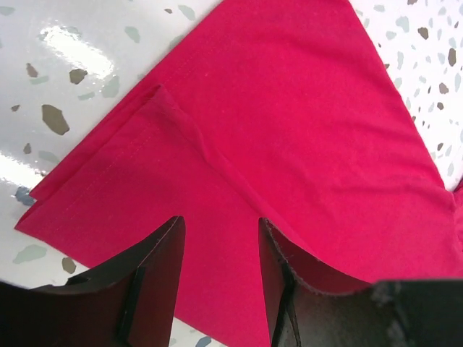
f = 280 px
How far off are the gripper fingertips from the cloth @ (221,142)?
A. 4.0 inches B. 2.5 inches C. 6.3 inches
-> A. 4.0 inches
